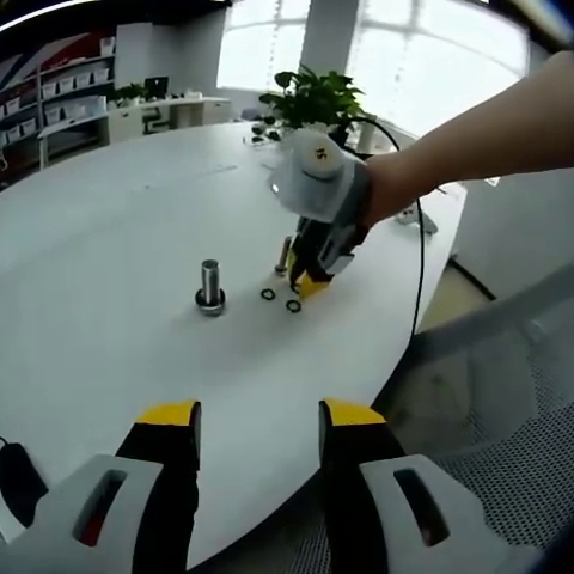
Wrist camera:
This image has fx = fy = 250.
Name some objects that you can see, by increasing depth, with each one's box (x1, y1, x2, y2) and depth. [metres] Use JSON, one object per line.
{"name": "large metal bolt", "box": [195, 259, 226, 317], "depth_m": 0.279}
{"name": "small metal bolt", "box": [274, 236, 293, 276], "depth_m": 0.351}
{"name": "green potted plant", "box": [252, 66, 366, 147], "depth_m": 0.729}
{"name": "white cabinet", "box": [108, 106, 144, 144], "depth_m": 2.090}
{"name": "black monitor", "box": [145, 77, 169, 99], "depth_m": 2.523}
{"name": "white cabinet", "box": [203, 100, 231, 126], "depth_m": 2.680}

